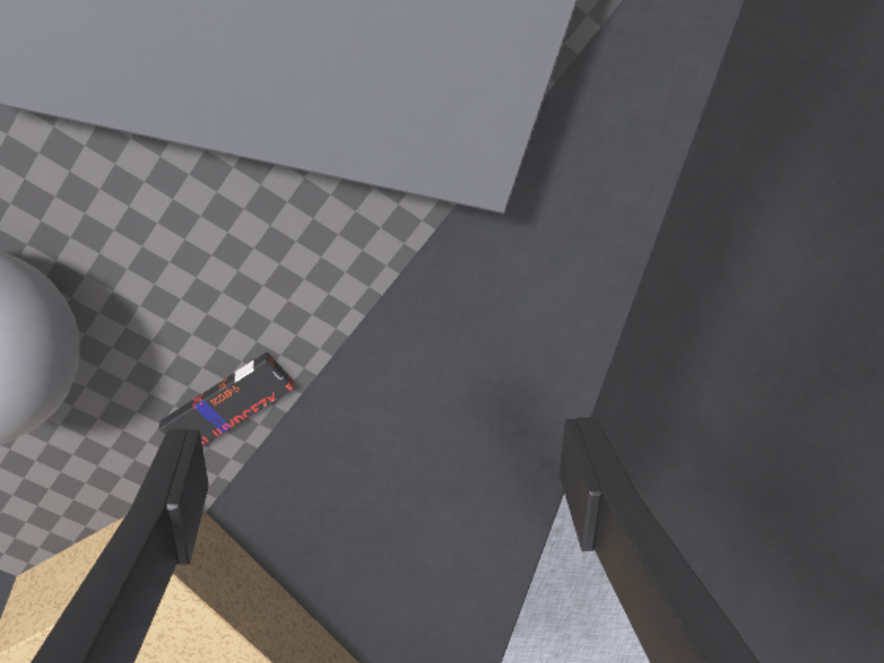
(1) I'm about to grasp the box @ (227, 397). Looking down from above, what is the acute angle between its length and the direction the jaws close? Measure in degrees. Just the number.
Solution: 33
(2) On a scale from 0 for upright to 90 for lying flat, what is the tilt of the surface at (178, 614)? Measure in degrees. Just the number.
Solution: 90
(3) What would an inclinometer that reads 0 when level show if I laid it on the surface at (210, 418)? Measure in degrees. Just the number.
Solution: 0
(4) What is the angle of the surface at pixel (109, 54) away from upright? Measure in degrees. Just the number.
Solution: 90
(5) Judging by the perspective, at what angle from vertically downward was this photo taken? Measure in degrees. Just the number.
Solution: 31
